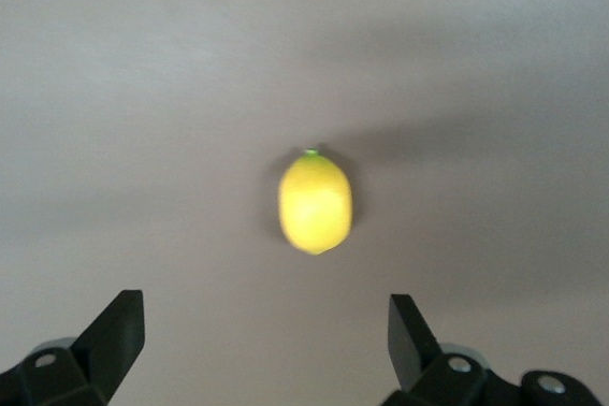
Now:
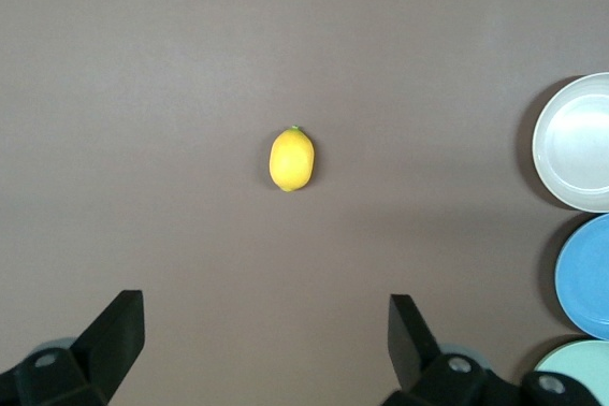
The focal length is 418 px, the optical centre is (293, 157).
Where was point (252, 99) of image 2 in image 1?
[236, 113]
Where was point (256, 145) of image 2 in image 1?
[255, 183]
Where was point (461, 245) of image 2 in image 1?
[583, 276]
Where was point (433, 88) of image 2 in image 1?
[528, 48]
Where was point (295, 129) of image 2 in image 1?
[315, 155]
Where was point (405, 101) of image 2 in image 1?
[483, 77]
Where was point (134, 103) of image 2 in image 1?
[54, 149]
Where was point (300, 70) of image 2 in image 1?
[305, 54]
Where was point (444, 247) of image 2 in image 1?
[557, 283]
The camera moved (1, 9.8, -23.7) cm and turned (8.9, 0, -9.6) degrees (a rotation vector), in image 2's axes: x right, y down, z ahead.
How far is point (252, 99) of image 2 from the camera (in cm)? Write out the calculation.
Same point in image 1: (236, 113)
Lens distortion: small
With the camera's turn undone = (236, 113) rotated by (-8.9, 0, 9.6) degrees = (239, 169)
Shift in y = 169 - 99 = 70 px
Pixels from centre = 169 - 157 = 12 px
Depth = (focal length · move down - pixels from centre · move ahead) / shift = (418 · 9.8 - 12 · (-23.7)) / 70 = (4096.4 - (-284.4)) / 70 = 4380.8 / 70 = 62.6 cm
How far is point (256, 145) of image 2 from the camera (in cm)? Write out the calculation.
Same point in image 1: (255, 183)
Lens distortion: small
With the camera's turn undone = (255, 183) rotated by (-8.9, 0, 9.6) degrees = (245, 242)
Shift in y = 242 - 145 = 97 px
Pixels from centre = 242 - 157 = 85 px
Depth = (focal length · move down - pixels from centre · move ahead) / shift = (418 · 9.8 - 85 · (-23.7)) / 97 = (4096.4 - (-2014.5)) / 97 = 6110.9 / 97 = 63.0 cm
